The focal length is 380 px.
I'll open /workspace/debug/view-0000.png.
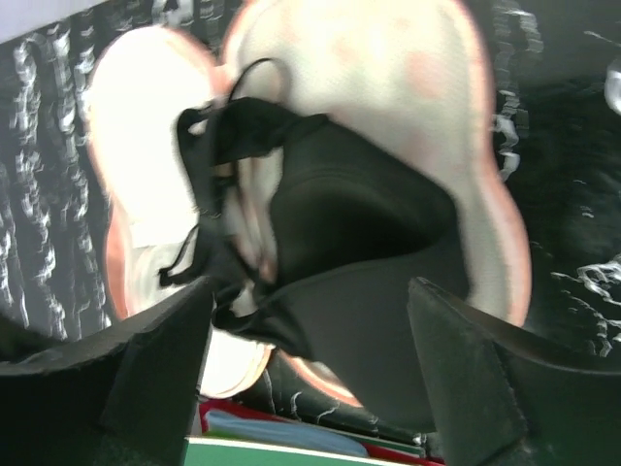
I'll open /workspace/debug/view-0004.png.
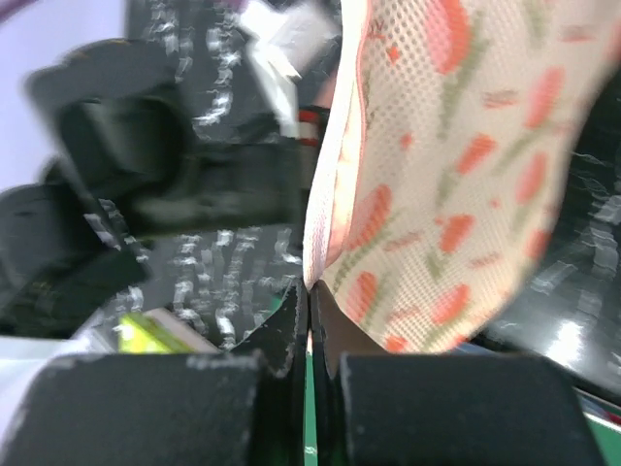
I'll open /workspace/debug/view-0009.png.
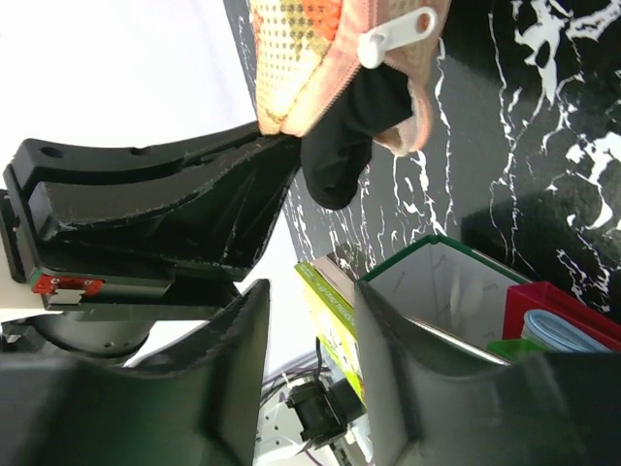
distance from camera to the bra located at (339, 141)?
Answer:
12.8 centimetres
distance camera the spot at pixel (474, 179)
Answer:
21.3 centimetres
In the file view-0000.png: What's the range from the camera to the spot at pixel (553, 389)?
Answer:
6.1 centimetres
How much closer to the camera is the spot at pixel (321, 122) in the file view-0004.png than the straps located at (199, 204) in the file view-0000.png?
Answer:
5.0 centimetres
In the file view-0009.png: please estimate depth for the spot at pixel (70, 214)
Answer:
12.3 centimetres
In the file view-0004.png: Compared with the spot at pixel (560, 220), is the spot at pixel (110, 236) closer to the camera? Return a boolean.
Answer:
true
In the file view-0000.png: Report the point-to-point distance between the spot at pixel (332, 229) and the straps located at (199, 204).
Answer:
10.5 centimetres
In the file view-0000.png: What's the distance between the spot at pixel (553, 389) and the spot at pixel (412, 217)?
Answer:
15.7 centimetres
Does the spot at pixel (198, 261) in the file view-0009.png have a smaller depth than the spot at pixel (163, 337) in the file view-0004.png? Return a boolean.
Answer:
true
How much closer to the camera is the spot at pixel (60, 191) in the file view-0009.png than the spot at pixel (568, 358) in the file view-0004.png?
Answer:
13.1 centimetres
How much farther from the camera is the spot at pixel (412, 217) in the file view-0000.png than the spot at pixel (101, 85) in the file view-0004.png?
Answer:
4.1 centimetres
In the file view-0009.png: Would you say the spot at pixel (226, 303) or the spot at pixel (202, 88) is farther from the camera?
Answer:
the spot at pixel (202, 88)
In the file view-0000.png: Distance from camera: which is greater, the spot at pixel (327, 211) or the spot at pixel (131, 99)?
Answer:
the spot at pixel (131, 99)
